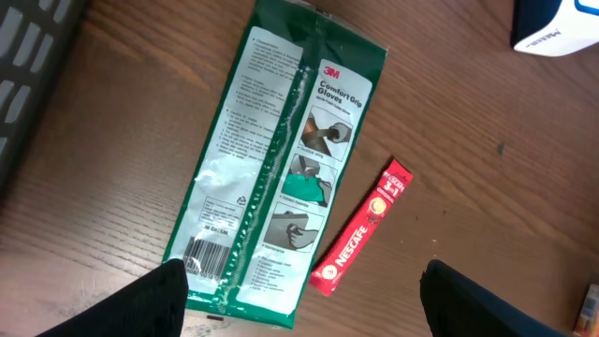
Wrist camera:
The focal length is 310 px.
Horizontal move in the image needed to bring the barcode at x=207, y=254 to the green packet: right.
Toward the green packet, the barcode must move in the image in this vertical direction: up.
